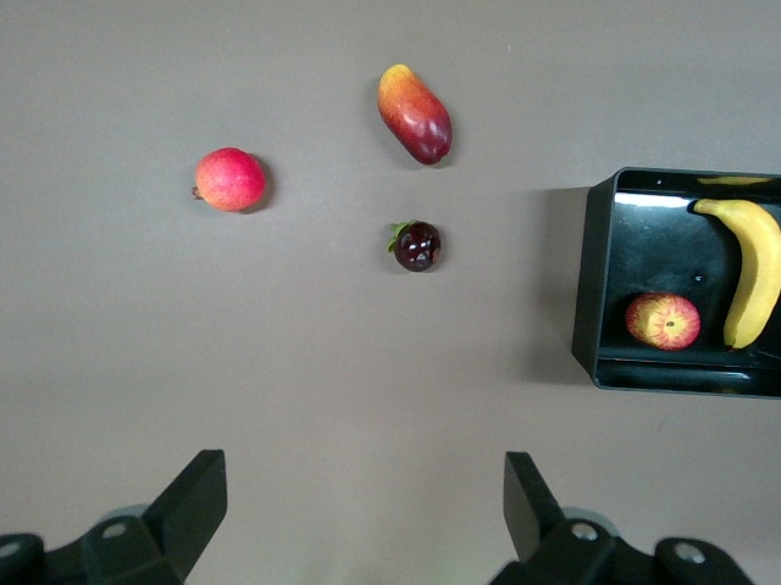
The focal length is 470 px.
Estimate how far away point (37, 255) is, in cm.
63.7
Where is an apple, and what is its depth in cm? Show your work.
Location: (663, 319)
Edge pixels: (654, 347), (672, 293)
Size in the image = √((672 − 654)² + (347 − 293)²) = 57 px
True size ≈ 6.7 cm
Depth = focal length × true size / size in the image = 470 × 6.7 / 57 = 55.2 cm
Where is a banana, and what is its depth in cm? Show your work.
Location: (754, 228)
Edge pixels: (732, 200), (762, 329)
Size in the image = √((762 − 732)² + (329 − 200)²) = 132 px
True size ≈ 15.9 cm
Depth = focal length × true size / size in the image = 470 × 15.9 / 132 = 56.6 cm
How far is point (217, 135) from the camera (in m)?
0.605
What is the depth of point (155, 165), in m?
0.614
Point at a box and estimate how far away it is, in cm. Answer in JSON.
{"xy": [647, 243], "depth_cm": 60.0}
